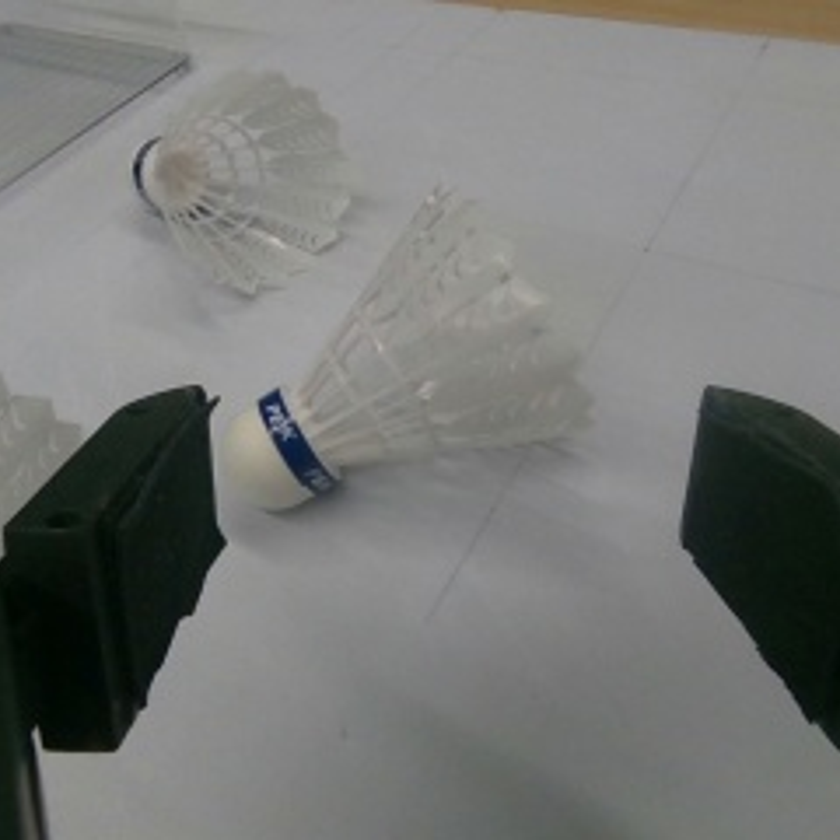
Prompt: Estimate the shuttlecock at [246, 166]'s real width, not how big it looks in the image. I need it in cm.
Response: The shuttlecock at [246, 166]: about 6.9 cm.

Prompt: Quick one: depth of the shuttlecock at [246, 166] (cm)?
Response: Looks like 25.7 cm.

